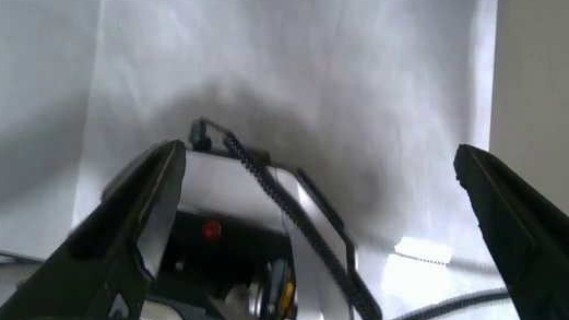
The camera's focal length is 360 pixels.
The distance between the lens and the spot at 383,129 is 726 mm.
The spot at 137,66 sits 841 mm from the camera.
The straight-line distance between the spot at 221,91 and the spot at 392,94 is 369 mm.
